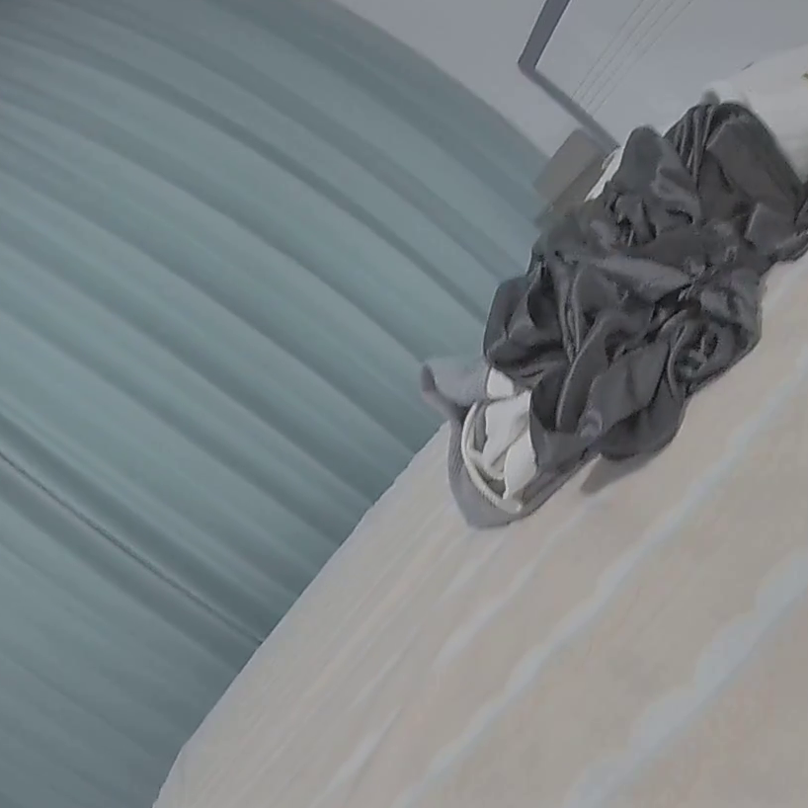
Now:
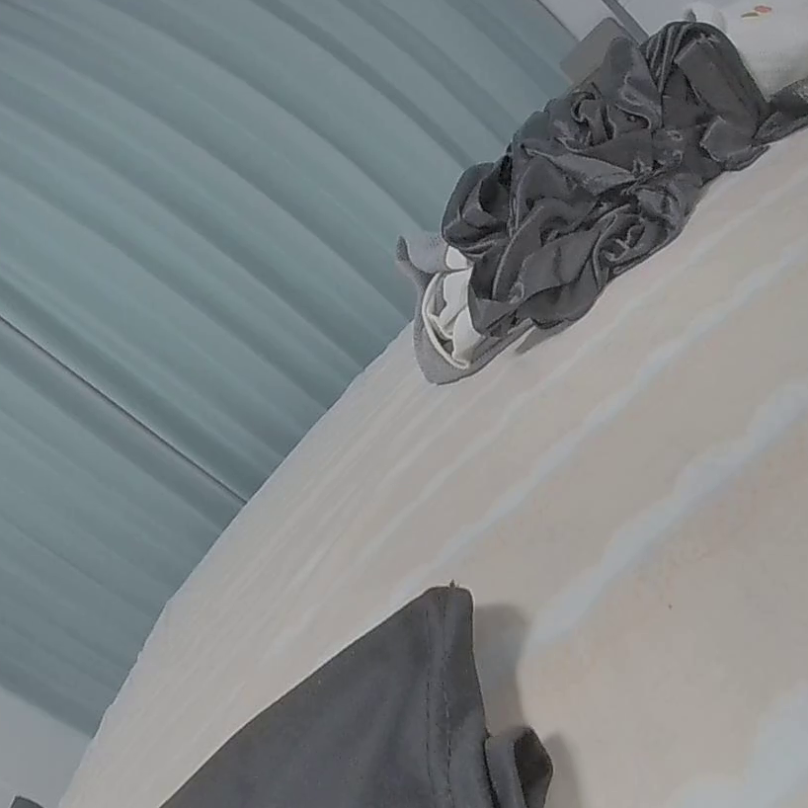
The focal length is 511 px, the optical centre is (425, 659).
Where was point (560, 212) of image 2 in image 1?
[621, 325]
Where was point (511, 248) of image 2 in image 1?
[575, 369]
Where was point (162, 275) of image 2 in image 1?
[168, 415]
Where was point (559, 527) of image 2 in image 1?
[777, 778]
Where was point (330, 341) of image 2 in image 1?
[339, 480]
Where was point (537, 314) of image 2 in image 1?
[612, 445]
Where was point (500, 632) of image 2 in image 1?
out of view
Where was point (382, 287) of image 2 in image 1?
[387, 423]
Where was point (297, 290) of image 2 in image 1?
[302, 428]
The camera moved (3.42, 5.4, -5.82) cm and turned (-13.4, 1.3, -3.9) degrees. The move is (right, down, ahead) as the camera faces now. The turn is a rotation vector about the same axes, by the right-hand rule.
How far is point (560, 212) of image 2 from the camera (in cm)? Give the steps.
Match in image 1: (621, 325)
Lens distortion: too large to triangulate
Depth ≈ 25.9 cm
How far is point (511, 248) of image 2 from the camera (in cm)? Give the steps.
Match in image 1: (575, 369)
Lens distortion: too large to triangulate
Depth ≈ 26.4 cm
